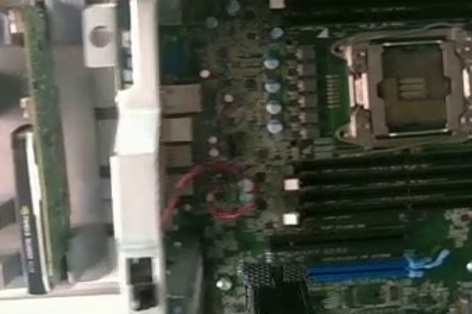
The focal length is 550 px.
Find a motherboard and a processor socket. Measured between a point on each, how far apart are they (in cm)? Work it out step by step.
Motherboard: pixel (362, 102), depth ≈ 35.5 cm
Processor socket: pixel (411, 77), depth ≈ 36.0 cm
Gap in the image plane ≈ 3.7 cm
Depth gap = 36.0 − 35.5 = 0.5 cm
Straight-line distance = √(gap in the image plane² + depth gap²) = √(3.7² + 0.5²) = 3.7 cm
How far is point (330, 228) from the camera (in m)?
0.359
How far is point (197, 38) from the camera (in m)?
0.359
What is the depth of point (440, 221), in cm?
36.1
